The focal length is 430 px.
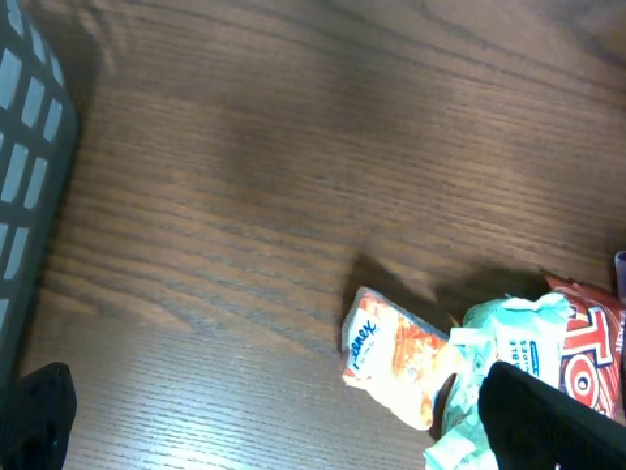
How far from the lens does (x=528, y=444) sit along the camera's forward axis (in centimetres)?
8.2

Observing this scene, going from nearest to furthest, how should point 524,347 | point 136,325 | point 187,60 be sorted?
point 524,347 → point 136,325 → point 187,60

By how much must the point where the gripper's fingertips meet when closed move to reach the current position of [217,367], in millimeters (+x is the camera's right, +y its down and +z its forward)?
(-48, 45, 155)

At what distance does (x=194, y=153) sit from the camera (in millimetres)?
261

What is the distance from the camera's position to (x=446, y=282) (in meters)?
0.269

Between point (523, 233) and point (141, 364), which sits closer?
point (141, 364)

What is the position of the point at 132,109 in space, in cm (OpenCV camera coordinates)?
(-11.5, -8.0, 26.0)

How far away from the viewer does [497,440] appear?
9.1cm

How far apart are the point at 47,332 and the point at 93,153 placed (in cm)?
11.3

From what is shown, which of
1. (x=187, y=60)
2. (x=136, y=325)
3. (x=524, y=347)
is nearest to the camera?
(x=524, y=347)

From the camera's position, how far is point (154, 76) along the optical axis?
264 millimetres

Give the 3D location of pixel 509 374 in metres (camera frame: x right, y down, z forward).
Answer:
(0.039, 0.028, 0.088)

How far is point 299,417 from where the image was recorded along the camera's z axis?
0.252m

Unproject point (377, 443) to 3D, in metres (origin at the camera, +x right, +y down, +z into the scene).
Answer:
(0.038, 0.124, 0.255)

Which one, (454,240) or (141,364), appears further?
(454,240)

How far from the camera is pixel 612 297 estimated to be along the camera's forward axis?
274mm

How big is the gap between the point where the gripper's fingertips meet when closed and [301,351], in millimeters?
165

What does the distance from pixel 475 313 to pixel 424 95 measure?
0.140m

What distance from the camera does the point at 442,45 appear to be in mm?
286

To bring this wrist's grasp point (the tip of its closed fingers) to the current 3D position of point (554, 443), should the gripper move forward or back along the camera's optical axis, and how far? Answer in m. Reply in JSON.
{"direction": "back", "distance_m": 0.021}

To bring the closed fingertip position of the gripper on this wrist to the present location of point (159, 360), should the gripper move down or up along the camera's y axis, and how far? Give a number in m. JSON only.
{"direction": "down", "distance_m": 0.042}

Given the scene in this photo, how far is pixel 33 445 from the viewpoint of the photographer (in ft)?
0.258

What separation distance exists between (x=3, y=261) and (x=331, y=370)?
0.612 ft

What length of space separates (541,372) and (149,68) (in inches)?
11.30

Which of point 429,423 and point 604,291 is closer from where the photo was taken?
point 429,423

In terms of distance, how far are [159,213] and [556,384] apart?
24.0cm

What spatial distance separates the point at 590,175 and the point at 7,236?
1.117ft
